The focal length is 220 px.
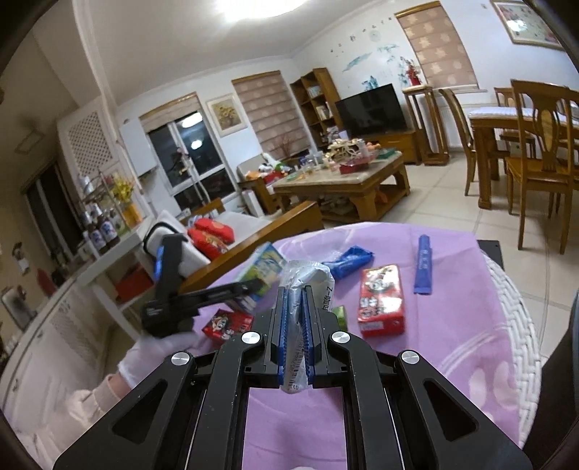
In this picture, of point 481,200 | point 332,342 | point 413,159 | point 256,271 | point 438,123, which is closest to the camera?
point 332,342

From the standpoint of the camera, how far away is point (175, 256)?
243 millimetres

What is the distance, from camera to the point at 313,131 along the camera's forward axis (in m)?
4.063

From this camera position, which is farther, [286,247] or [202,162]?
[202,162]

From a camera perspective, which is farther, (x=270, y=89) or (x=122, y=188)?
(x=270, y=89)

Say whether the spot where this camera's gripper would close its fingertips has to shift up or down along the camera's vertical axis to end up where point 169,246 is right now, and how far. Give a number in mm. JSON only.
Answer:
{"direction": "up", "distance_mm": 31}

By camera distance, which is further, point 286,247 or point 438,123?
point 438,123

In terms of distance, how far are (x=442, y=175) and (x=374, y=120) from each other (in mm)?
1437

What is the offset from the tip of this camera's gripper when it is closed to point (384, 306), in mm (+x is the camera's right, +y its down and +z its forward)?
(101, 35, 96)

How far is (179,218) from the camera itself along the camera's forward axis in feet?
9.803

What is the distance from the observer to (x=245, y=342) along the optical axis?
74 mm

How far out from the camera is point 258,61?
10.473 ft

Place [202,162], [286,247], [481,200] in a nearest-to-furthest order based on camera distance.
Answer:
[286,247] → [481,200] → [202,162]

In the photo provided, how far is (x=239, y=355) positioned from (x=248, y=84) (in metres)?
4.348

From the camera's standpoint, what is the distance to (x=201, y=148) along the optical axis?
3177 mm

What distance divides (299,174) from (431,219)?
1538 millimetres

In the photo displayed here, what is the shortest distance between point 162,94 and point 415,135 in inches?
152.56

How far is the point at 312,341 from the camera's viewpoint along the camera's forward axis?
0.079m

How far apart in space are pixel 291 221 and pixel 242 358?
1.021 metres

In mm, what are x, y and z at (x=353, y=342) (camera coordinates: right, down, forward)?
(22, 37, 74)

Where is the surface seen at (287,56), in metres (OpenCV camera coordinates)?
(-0.074, -3.815, 3.438)

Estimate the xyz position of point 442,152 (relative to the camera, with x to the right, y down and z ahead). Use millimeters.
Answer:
(2059, -1222, 2355)

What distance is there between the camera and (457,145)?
2318 millimetres

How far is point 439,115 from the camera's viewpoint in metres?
2.155

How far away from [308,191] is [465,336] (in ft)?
6.765

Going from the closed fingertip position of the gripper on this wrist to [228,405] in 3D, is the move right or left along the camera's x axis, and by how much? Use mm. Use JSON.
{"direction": "left", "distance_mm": 18}

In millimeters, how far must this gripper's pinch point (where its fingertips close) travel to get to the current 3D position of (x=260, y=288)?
197
